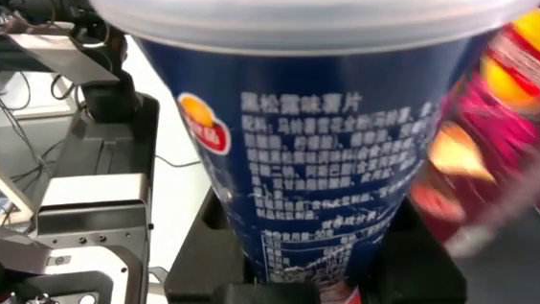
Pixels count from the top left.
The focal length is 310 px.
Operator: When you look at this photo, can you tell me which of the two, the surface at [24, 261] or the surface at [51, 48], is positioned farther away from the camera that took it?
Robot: surface at [51, 48]
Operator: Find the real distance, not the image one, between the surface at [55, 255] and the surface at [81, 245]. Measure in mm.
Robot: 30
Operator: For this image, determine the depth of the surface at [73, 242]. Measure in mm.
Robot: 408
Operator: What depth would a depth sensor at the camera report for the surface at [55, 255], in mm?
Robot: 381
